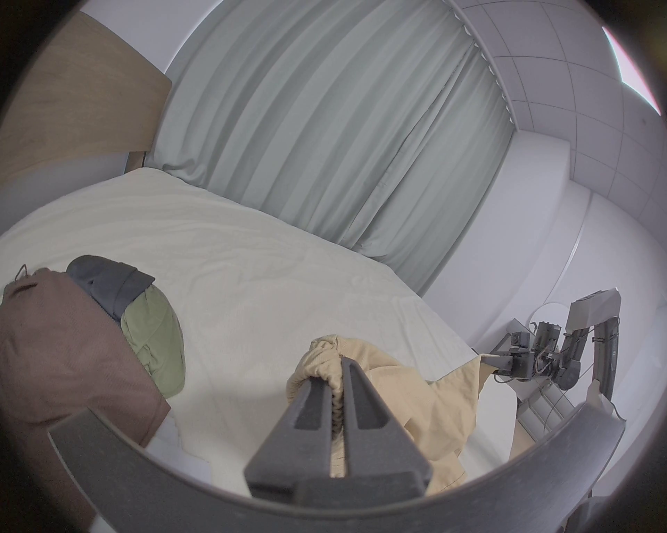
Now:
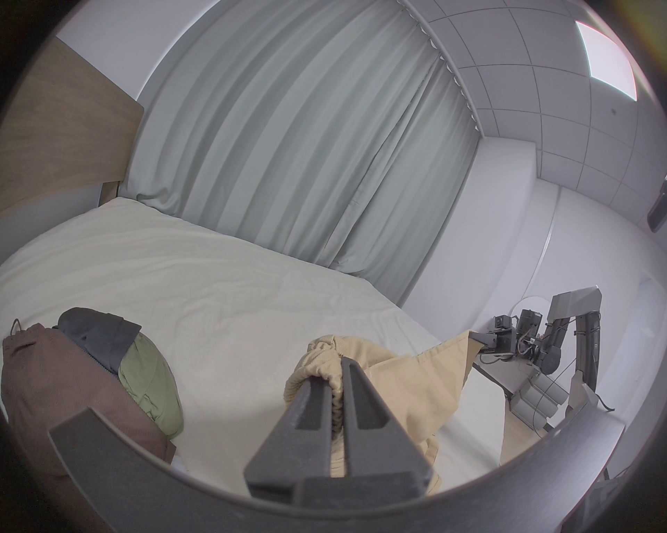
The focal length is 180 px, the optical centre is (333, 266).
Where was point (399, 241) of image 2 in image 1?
[425, 229]
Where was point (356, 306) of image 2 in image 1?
[377, 288]
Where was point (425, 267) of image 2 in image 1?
[449, 260]
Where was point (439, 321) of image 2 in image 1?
[458, 317]
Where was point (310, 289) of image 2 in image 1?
[332, 266]
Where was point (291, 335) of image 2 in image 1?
[310, 306]
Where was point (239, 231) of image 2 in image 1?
[264, 206]
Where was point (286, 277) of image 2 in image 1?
[308, 252]
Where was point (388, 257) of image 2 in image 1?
[413, 245]
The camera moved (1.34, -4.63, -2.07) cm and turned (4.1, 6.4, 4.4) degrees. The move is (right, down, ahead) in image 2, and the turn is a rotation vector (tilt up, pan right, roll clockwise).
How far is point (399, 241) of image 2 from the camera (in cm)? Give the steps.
In image 1: (425, 229)
Lens distortion: too large to triangulate
Depth by eye ≈ 171.3 cm
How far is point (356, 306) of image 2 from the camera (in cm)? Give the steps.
In image 1: (377, 288)
Lens distortion: small
Without the rotation = (377, 288) rotated by (-4.1, -6.4, -4.4) degrees = (359, 298)
Disparity in y = 298 − 306 = -8 px, too small to triangulate
Depth by eye ≈ 93.7 cm
